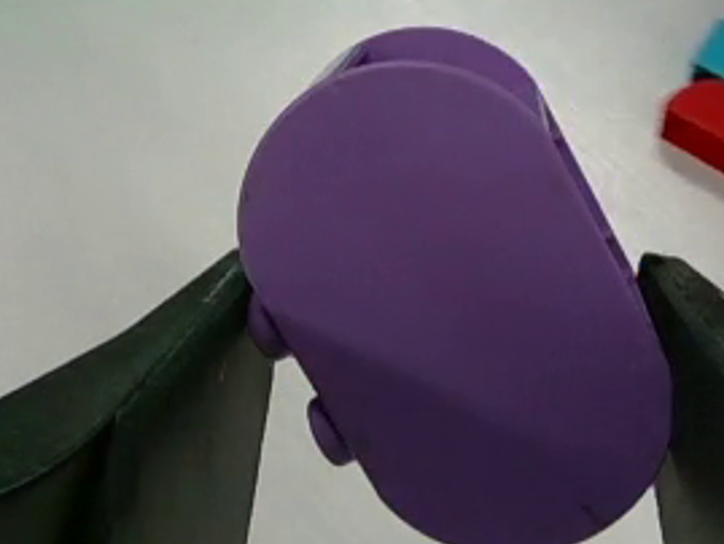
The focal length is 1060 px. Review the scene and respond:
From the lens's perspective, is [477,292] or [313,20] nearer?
[477,292]

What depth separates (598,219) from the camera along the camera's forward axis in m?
0.123

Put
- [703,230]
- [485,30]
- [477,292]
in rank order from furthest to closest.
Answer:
[485,30]
[703,230]
[477,292]

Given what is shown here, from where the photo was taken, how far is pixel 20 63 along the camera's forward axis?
0.422 m

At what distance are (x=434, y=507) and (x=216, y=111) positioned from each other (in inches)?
11.51

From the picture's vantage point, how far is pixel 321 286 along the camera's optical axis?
0.123 metres

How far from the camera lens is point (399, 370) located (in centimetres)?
12.5

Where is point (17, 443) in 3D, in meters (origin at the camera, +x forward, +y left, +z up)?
(0.087, 0.026, -0.013)

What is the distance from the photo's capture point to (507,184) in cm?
11.7

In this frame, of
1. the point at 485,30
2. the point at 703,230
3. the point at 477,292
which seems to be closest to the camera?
the point at 477,292

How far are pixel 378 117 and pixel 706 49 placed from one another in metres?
0.257

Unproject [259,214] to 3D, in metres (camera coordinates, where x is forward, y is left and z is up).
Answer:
(0.122, 0.011, 0.007)

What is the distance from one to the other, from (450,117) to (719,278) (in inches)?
10.44

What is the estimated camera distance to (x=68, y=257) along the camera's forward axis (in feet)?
1.310

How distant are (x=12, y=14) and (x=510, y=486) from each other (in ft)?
1.189

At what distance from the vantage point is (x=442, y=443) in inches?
5.00

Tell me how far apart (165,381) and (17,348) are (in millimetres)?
312

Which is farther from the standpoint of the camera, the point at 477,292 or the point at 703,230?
the point at 703,230

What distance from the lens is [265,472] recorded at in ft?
1.211

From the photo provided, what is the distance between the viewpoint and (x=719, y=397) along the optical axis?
3.94 inches

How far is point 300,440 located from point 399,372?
0.249 metres

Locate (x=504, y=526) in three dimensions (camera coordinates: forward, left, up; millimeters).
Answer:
(130, -17, -30)

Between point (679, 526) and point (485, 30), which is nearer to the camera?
point (679, 526)
